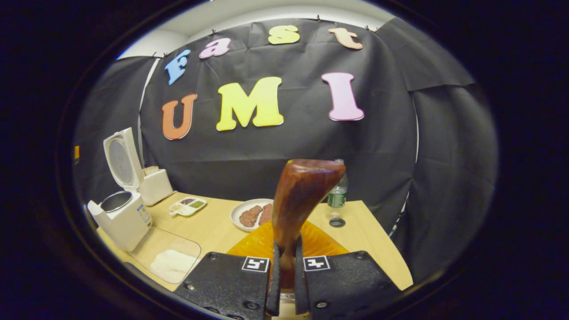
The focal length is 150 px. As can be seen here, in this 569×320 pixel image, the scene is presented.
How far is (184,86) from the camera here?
589mm

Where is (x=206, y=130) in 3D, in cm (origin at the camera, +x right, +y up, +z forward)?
(-42.1, 19.7, 66.0)

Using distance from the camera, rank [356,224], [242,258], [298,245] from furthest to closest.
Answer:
[356,224] → [298,245] → [242,258]

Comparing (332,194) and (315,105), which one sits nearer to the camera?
(332,194)

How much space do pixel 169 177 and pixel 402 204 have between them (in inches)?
57.80

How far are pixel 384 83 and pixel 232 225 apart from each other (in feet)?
3.356

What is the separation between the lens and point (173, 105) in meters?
0.600

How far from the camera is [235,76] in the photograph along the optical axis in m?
0.609

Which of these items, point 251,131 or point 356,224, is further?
point 251,131

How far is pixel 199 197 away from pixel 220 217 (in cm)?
25.9

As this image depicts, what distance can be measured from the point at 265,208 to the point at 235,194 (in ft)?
0.855

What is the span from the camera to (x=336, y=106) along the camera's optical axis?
0.561 m

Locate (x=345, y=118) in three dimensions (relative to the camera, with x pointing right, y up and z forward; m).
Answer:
(0.268, 0.221, 0.561)

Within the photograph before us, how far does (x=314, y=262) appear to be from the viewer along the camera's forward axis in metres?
0.063

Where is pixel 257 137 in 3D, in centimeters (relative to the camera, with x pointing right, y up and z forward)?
(-13.0, 13.6, 64.2)

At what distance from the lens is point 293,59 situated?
562 millimetres

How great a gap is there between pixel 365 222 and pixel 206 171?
0.775m

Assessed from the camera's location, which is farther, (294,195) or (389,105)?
(389,105)

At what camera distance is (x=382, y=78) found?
499 mm

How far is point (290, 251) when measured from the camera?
0.291ft

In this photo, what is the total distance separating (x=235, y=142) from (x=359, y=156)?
0.602 m

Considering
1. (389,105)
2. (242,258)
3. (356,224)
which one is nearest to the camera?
(242,258)

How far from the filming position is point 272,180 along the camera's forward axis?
0.660 meters
